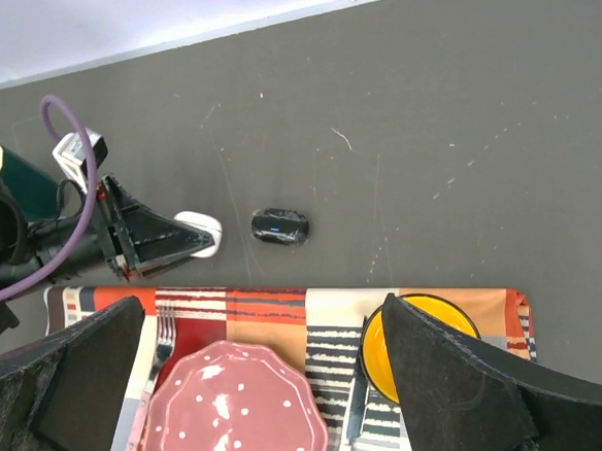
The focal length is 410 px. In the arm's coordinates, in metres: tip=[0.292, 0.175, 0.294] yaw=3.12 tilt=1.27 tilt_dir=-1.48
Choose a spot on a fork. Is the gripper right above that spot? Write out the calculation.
Fork: at (165, 345)
Where the gripper would land: (361, 369)
Error right in the picture ~ -0.222 m
Error up in the picture ~ 0.033 m
Picture right, in the arm's axes = (cos(yaw), sin(yaw)) = (cos(3.12), sin(3.12)) = (-1.000, 0.022)
Picture up, in the arm's axes = (-sin(yaw), cos(yaw)) = (-0.022, -1.000)
Move = error right * picture right + error up * picture up = -0.222 * (-1.000, 0.022) + 0.033 * (-0.022, -1.000) = (0.221, -0.038) m
Goal = tip + move = (0.292, 0.175) + (0.221, -0.038) = (0.513, 0.137) m
Distance to move = sqrt(0.221**2 + (-0.038)**2) = 0.224 m
Lined up (within 0.02 m)? 0.224 >= 0.02, so no
